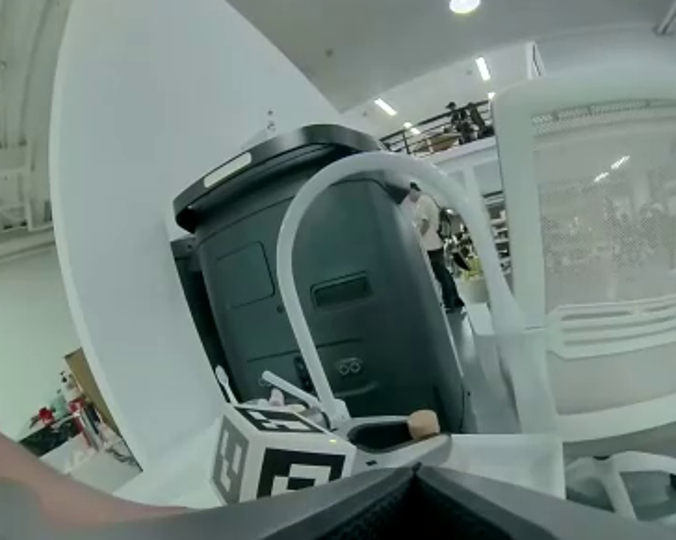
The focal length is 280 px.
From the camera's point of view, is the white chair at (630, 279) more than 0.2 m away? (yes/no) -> Yes
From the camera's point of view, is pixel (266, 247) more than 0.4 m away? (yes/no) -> Yes
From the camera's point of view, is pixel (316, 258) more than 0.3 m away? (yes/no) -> Yes
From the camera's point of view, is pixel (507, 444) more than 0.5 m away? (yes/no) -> No
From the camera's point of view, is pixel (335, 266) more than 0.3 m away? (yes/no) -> Yes
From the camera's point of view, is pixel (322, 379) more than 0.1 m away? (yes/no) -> Yes
